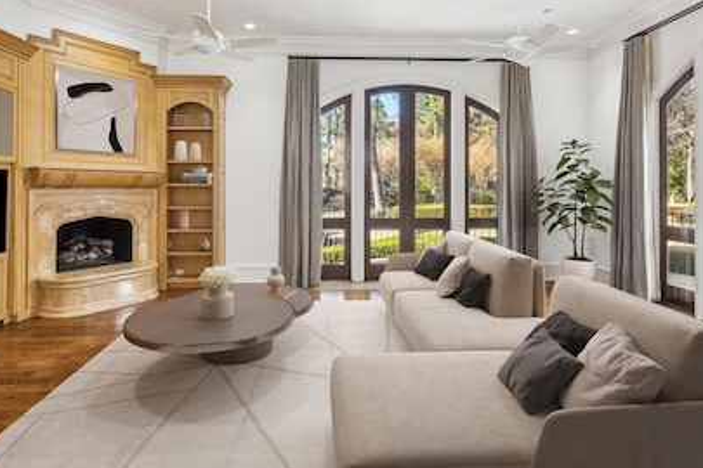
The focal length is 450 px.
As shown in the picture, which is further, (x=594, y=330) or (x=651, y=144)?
(x=651, y=144)

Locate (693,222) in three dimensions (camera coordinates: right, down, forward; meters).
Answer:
(3.66, -0.14, 4.93)

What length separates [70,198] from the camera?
4830 millimetres

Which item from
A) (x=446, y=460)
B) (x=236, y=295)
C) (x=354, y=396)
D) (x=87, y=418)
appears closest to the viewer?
(x=446, y=460)

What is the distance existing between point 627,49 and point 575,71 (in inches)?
43.1

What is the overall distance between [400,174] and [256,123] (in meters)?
2.16

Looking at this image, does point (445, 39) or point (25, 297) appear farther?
point (445, 39)

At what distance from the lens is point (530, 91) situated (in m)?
6.29

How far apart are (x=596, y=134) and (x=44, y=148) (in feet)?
22.7

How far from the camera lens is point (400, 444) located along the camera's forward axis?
1.58 m

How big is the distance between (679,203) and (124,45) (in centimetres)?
673

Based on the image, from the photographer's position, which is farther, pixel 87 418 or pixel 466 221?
pixel 466 221

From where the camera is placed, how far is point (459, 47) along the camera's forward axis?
608cm

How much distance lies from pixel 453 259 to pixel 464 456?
9.20ft

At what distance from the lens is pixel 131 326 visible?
296cm

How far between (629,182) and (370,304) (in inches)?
134

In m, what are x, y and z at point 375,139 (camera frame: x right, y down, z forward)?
(0.34, -1.38, 6.34)

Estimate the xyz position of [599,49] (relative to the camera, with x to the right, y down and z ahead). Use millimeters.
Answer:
(3424, -2578, 6122)

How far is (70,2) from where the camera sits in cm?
453

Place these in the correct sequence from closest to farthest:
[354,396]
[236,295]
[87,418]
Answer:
[354,396] < [87,418] < [236,295]

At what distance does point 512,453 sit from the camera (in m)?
1.58

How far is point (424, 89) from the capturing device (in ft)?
20.7

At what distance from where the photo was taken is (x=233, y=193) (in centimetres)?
611
